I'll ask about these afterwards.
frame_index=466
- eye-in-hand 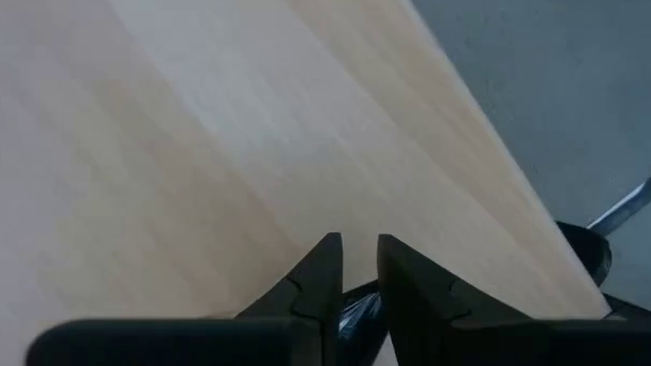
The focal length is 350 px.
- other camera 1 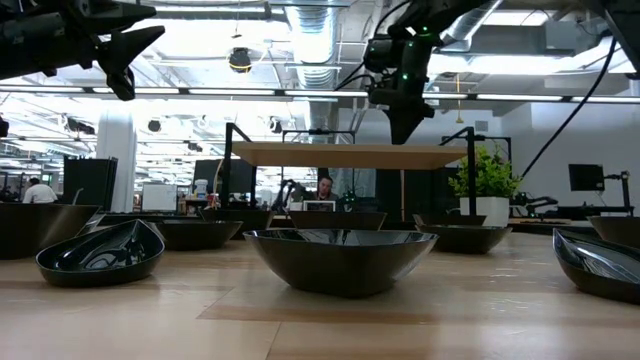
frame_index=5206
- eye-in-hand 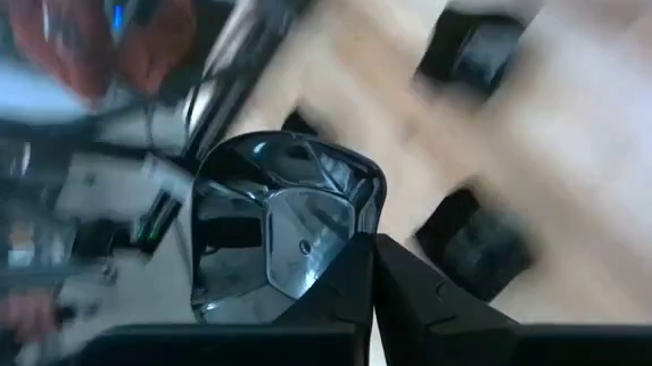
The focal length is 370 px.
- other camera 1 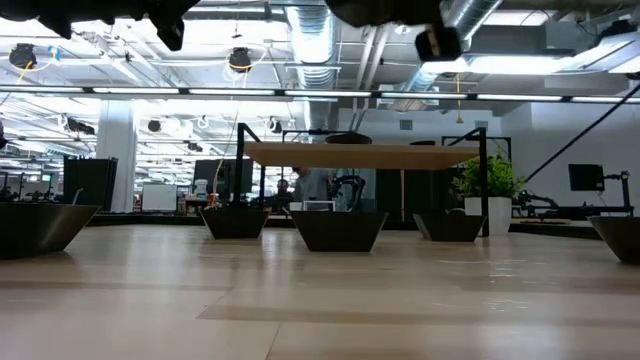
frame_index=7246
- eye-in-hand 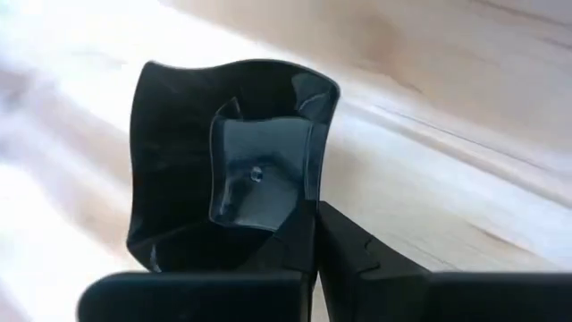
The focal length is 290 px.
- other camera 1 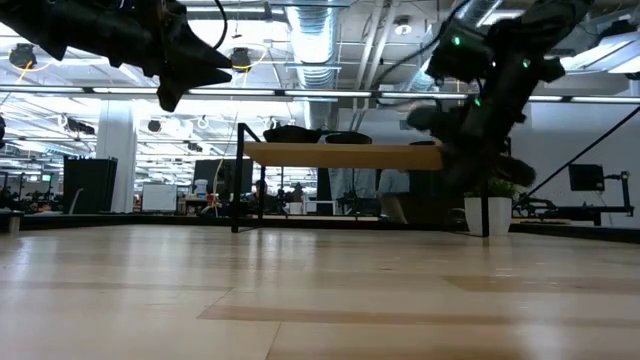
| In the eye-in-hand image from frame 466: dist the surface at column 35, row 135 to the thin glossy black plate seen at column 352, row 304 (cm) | 12.4 |
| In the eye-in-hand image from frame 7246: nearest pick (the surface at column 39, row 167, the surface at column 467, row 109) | surface at column 467, row 109 |
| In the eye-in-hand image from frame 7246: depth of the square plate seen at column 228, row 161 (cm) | 12.6 |
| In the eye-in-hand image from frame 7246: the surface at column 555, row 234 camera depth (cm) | 12.3 |
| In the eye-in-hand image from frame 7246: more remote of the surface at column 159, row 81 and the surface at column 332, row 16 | surface at column 332, row 16 |
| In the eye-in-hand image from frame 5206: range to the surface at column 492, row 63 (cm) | 32.7 |
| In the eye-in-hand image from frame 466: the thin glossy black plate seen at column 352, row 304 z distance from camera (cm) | 12.2 |
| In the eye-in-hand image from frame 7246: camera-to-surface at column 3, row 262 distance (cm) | 26.3 |
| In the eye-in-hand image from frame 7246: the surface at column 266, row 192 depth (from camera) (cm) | 12.4 |
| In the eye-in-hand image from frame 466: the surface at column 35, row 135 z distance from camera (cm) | 11.8 |
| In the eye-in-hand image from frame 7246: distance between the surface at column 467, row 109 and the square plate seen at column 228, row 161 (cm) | 11.6 |
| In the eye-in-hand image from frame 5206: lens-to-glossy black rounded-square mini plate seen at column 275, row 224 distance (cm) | 12.3 |
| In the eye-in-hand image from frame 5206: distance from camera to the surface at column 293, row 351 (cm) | 3.5 |
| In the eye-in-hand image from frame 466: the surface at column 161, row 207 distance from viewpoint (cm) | 12.3 |
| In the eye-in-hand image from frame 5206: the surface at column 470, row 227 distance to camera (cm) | 32.4 |
